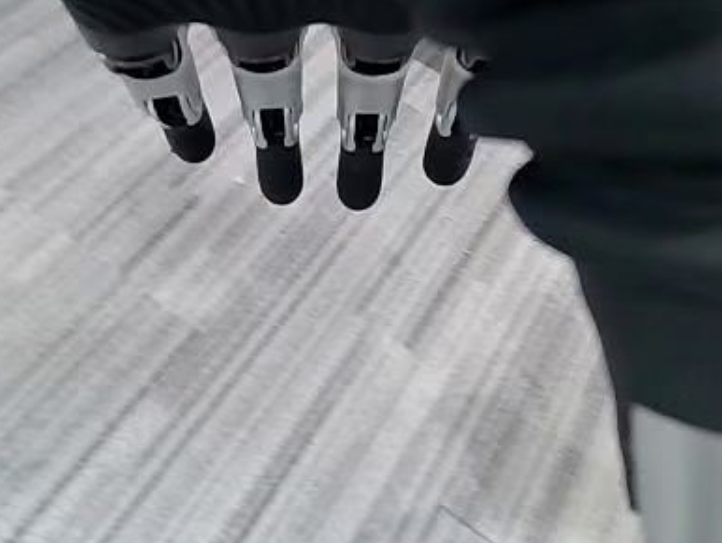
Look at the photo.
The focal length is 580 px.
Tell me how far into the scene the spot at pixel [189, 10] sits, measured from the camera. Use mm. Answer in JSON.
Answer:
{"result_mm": 71}
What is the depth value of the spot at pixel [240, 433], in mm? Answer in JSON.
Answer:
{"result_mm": 536}
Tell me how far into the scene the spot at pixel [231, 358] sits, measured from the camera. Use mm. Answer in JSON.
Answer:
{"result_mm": 565}
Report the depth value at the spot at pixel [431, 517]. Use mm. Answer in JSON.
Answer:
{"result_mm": 542}
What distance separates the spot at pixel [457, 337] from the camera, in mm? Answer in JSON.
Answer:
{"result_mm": 628}
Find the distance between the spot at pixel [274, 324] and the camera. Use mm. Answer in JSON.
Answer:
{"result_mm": 589}
